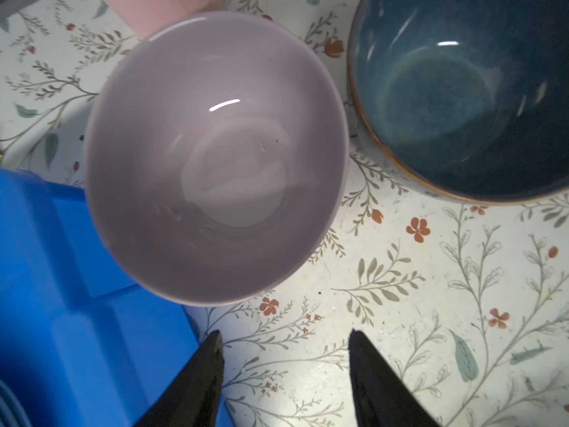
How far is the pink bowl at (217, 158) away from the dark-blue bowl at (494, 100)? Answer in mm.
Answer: Close to 212 millimetres.
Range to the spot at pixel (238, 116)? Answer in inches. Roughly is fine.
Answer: I'd estimate 8 inches.
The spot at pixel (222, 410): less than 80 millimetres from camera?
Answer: No.
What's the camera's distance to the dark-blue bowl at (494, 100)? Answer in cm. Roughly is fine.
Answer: Its depth is about 17 centimetres.
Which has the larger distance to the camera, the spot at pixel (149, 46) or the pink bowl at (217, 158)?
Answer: The pink bowl at (217, 158), by depth.
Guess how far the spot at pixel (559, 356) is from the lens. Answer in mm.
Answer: That's 165 millimetres.
